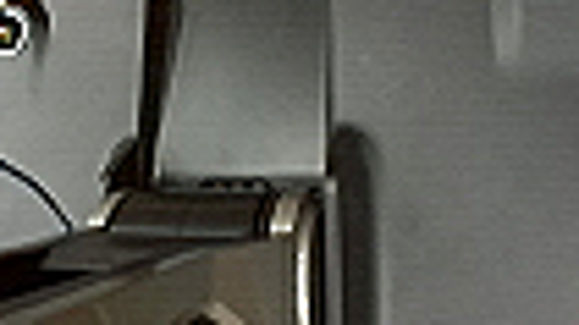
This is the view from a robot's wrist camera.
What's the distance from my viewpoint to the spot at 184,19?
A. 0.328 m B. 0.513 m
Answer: B
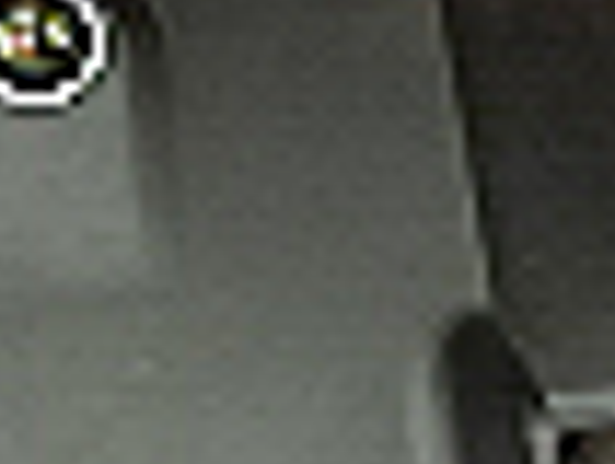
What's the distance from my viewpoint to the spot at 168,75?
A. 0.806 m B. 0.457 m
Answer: B
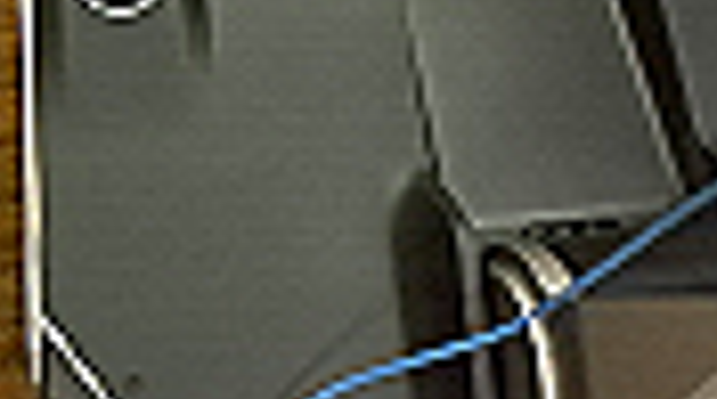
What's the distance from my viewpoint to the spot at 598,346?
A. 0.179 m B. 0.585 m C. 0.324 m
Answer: C
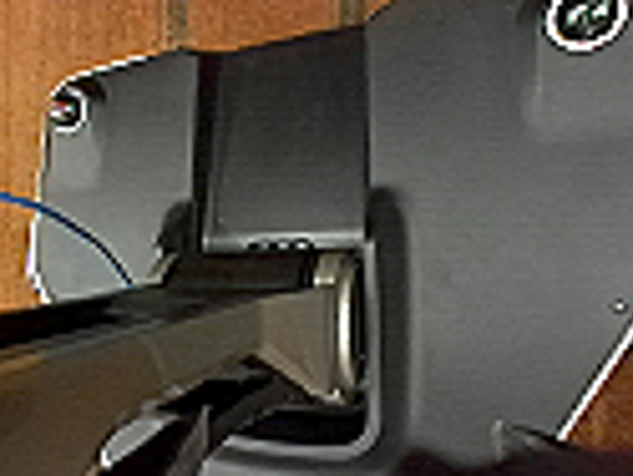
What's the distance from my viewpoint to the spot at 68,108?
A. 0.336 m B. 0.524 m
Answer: B
